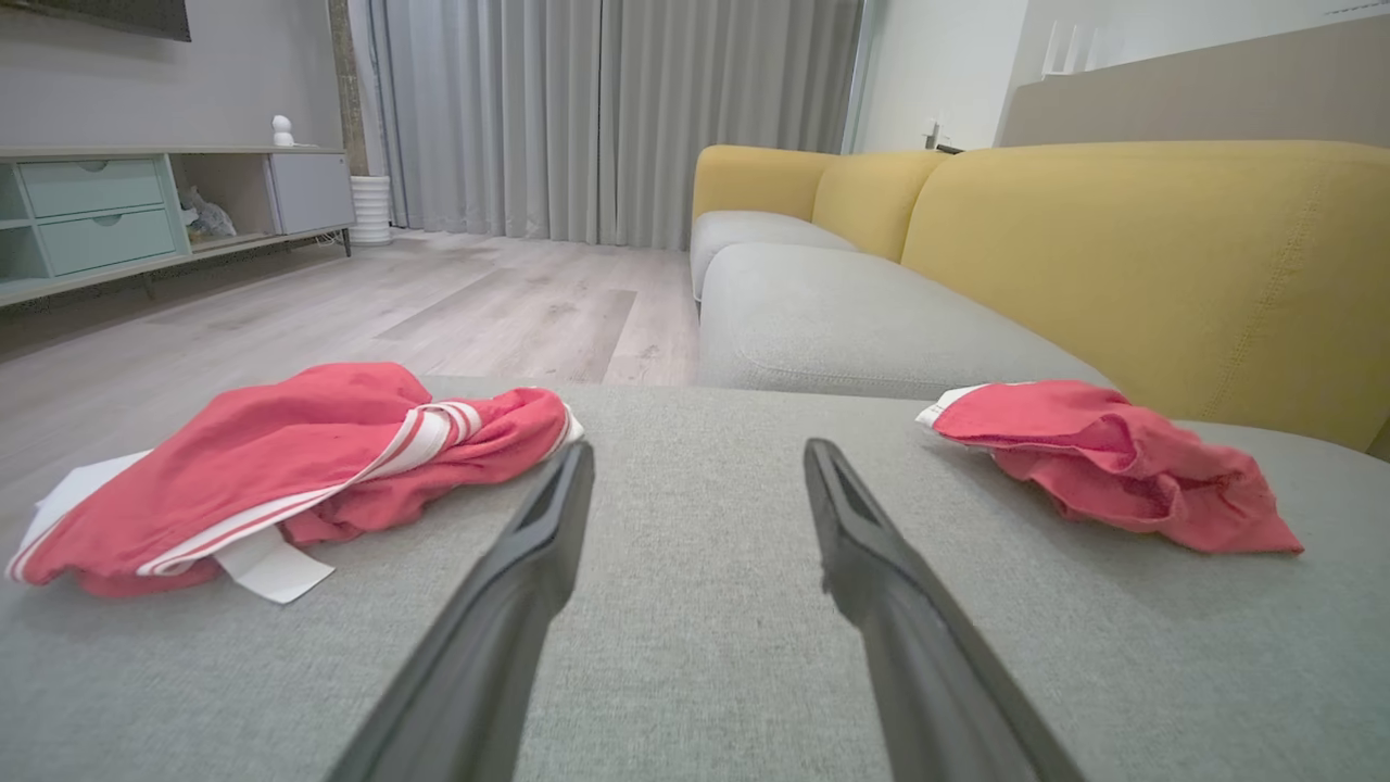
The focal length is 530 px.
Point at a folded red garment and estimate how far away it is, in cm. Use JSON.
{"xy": [1108, 462], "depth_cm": 25.6}
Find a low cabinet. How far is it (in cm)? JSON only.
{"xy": [110, 218], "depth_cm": 145.9}
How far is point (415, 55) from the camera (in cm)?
325.9
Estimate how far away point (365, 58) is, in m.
3.210
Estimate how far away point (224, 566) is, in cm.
22.5
